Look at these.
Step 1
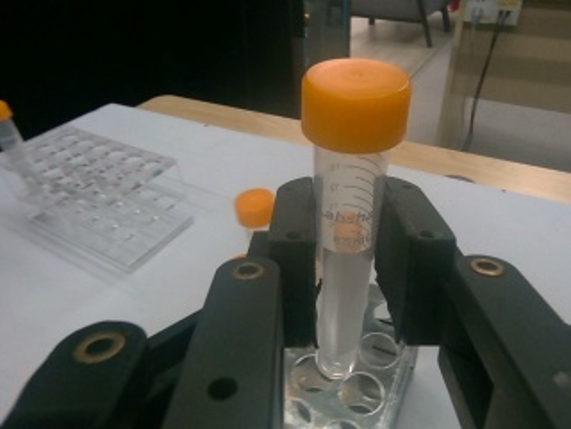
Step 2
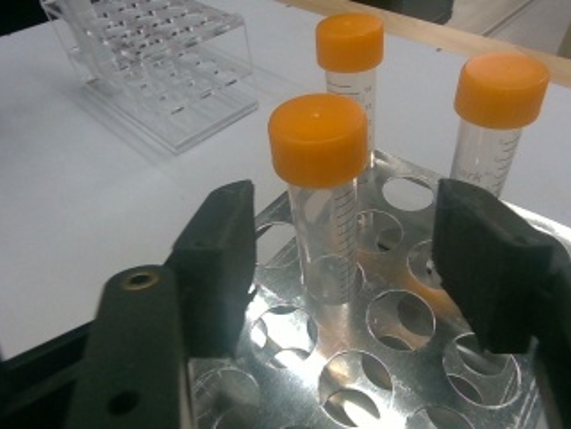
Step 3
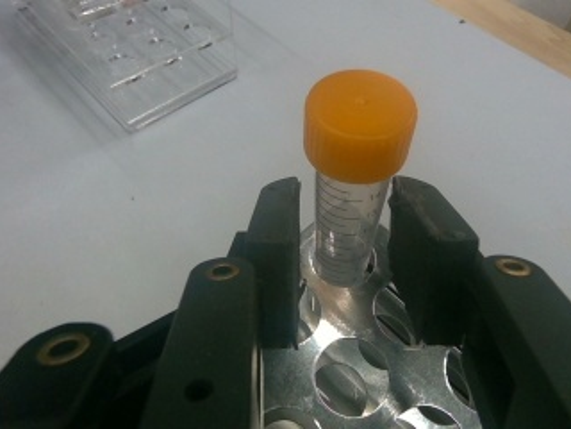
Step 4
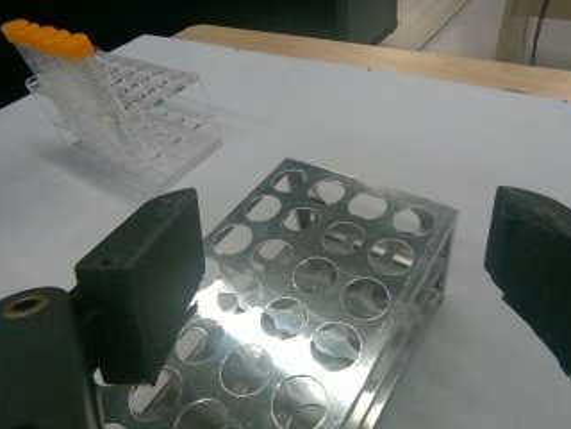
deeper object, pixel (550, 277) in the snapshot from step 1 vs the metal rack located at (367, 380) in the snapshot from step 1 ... Pixel (550, 277) in the snapshot from step 1
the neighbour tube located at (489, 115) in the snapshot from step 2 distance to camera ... 9.3 cm
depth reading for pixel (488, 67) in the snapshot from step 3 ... 27.6 cm
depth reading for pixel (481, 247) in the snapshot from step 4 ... 24.6 cm
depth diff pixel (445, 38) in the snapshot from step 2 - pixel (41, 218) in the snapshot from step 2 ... 17.4 cm
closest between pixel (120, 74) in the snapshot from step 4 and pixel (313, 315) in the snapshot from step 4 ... Pixel (313, 315) in the snapshot from step 4
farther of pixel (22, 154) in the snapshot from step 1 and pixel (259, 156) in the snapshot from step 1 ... Pixel (259, 156) in the snapshot from step 1
